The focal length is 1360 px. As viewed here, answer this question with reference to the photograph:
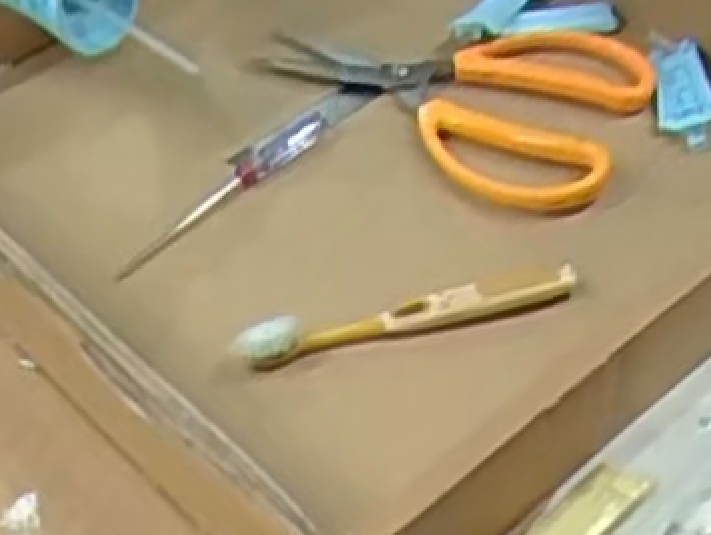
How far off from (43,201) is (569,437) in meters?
0.26

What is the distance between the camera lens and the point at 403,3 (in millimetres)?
722

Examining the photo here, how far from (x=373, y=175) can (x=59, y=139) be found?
0.489 feet

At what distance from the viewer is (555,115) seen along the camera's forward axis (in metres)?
0.62

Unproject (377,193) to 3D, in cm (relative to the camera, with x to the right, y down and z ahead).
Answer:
(1.0, -3.3, 60.4)

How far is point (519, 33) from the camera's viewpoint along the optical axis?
0.67 metres

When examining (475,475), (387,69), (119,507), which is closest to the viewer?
(475,475)

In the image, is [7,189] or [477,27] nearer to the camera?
[7,189]

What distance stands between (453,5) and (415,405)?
0.901 ft

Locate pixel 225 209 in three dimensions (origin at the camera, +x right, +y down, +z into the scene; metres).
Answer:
(-0.058, -0.026, 0.600)

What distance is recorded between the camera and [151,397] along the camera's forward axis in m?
0.46

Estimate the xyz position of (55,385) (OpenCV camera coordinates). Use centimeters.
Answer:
(-11.7, 4.6, 52.6)

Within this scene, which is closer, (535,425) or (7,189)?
(535,425)

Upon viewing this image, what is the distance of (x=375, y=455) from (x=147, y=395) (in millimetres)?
82

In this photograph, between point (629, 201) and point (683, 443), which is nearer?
point (683, 443)

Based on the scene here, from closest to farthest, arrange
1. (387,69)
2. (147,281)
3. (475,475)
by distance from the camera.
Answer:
(475,475)
(147,281)
(387,69)

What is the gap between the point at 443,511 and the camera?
0.43m

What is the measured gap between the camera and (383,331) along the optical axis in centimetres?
54.0

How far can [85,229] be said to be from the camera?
585 millimetres

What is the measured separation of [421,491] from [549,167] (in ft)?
0.71

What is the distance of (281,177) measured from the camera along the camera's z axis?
2.012 feet

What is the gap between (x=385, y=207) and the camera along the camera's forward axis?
60.0 centimetres

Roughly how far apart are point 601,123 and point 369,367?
0.17 m
